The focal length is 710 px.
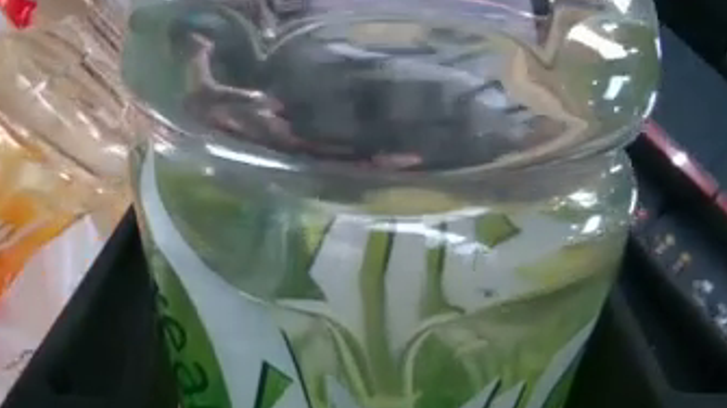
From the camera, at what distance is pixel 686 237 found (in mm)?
2090

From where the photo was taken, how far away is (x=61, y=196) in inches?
8.69

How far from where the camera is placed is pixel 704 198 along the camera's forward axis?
2047 millimetres

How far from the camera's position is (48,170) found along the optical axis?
8.41 inches
